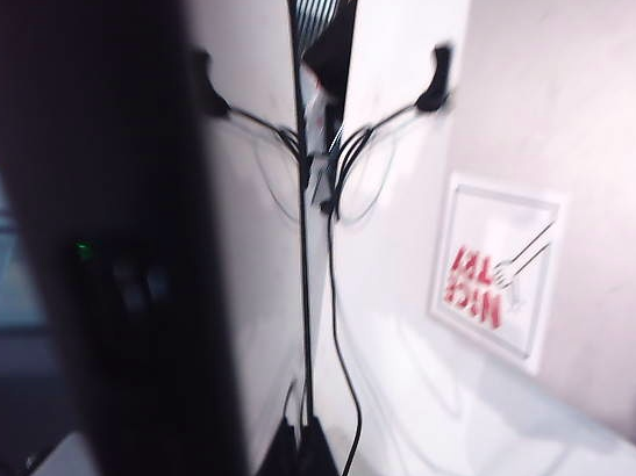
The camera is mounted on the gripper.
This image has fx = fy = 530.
In camera coordinates, the surface at [605, 272] has a depth of 0.218 meters.
In camera coordinates, the surface at [324, 295] has a depth of 0.526 meters.
In camera coordinates, the surface at [355, 288] has a depth of 0.466 meters.
In camera coordinates, the surface at [584, 451] has a depth of 0.242 meters.
In camera coordinates, the surface at [322, 399] has a depth of 0.528 meters.
